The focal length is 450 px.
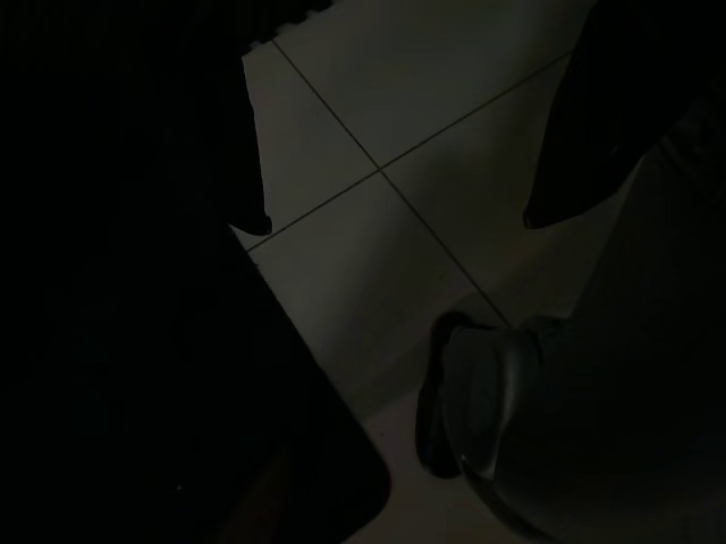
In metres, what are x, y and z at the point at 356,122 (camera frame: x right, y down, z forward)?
(-0.011, -0.235, 0.671)

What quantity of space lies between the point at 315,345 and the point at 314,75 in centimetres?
42.1

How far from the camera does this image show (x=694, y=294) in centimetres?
14.0

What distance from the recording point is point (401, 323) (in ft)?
1.935

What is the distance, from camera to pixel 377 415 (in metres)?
0.559

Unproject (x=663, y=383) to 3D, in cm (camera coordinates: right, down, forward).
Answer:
(9.9, 3.4, 14.7)

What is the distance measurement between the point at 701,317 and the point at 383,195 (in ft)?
1.716

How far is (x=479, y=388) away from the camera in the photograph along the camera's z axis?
0.254 m

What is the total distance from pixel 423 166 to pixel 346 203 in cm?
12.4

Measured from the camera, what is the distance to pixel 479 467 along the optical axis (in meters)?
0.237

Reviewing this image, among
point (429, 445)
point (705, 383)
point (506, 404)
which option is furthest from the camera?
point (429, 445)

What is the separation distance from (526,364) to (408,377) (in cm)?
35.3

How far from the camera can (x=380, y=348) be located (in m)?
0.583

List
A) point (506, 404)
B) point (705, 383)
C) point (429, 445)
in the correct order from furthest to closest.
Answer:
point (429, 445) → point (506, 404) → point (705, 383)

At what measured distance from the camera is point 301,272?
616 mm

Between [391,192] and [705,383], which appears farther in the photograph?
[391,192]

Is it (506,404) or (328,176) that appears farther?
(328,176)

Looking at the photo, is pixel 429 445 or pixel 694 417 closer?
pixel 694 417

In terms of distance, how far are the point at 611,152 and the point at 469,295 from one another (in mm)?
521

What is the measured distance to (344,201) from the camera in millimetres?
640

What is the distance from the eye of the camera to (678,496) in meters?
0.138

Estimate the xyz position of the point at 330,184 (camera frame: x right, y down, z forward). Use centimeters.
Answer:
(-4.8, -13.8, 64.8)

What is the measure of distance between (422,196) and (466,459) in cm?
43.9
